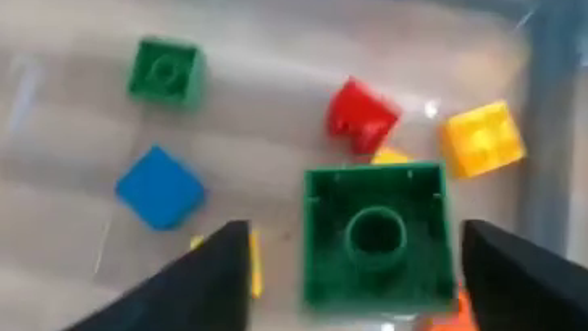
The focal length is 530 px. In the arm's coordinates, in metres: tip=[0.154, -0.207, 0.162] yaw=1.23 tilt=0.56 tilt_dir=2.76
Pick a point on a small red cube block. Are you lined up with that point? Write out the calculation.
Small red cube block: at (362, 117)
Where the gripper would land: (325, 253)
Gap right in the picture ≈ 0.017 m
Gap up in the picture ≈ 0.066 m
Picture right, in the arm's axes = (cos(yaw), sin(yaw)) = (cos(1.23), sin(1.23)) = (0.334, 0.942)
Picture up, in the arm's axes = (-sin(yaw), cos(yaw)) = (-0.942, 0.334)
Move = gap right × picture right + gap up × picture up = 0.017 × (0.334, 0.942) + 0.066 × (-0.942, 0.334) = (-0.056, 0.038) m
Target = tip + move = (0.154, -0.207) + (-0.056, 0.038) = (0.098, -0.169) m
Length of the move = √((-0.056)² + 0.038²) = 0.068 m
Lined up (within 0.02 m)? 0.068 ≥ 0.02, so no
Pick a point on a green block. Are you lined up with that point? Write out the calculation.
Green block: at (165, 79)
Where the gripper would land: (325, 253)
Gap right in the picture ≈ -0.085 m
Gap up in the picture ≈ 0.087 m
Picture right, in the arm's axes = (cos(yaw), sin(yaw)) = (cos(1.23), sin(1.23)) = (0.334, 0.942)
Picture up, in the arm's axes = (-sin(yaw), cos(yaw)) = (-0.942, 0.334)
Move = gap right × picture right + gap up × picture up = -0.085 × (0.334, 0.942) + 0.087 × (-0.942, 0.334) = (-0.110, -0.051) m
Target = tip + move = (0.154, -0.207) + (-0.110, -0.051) = (0.044, -0.258) m
Length of the move = √((-0.110)² + (-0.051)²) = 0.121 m
Lined up (within 0.02 m)? 0.121 ≥ 0.02, so no
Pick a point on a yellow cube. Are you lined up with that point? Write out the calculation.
Yellow cube: at (482, 141)
Where the gripper would land: (325, 253)
Gap right in the picture ≈ 0.080 m
Gap up in the picture ≈ 0.057 m
Picture right, in the arm's axes = (cos(yaw), sin(yaw)) = (cos(1.23), sin(1.23)) = (0.334, 0.942)
Picture up, in the arm's axes = (-sin(yaw), cos(yaw)) = (-0.942, 0.334)
Move = gap right × picture right + gap up × picture up = 0.080 × (0.334, 0.942) + 0.057 × (-0.942, 0.334) = (-0.027, 0.094) m
Target = tip + move = (0.154, -0.207) + (-0.027, 0.094) = (0.127, -0.113) m
Length of the move = √((-0.027)² + 0.094²) = 0.098 m
Lined up (within 0.02 m)? 0.098 ≥ 0.02, so no
